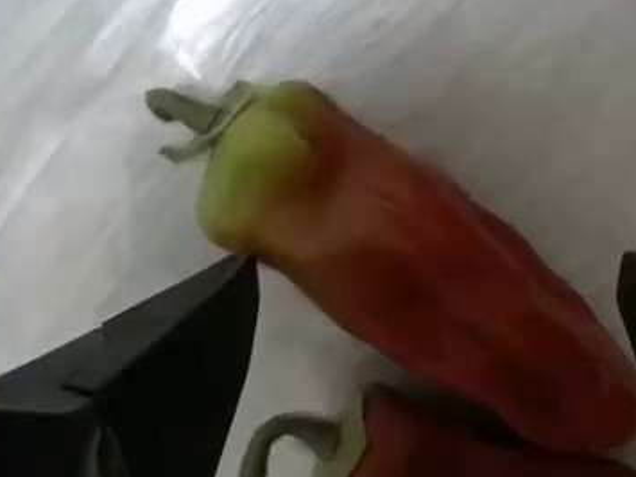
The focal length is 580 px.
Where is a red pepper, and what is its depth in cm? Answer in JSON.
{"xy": [321, 201], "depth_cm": 11.0}
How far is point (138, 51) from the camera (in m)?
0.130
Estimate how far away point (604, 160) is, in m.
0.146
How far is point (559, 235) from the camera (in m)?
0.149
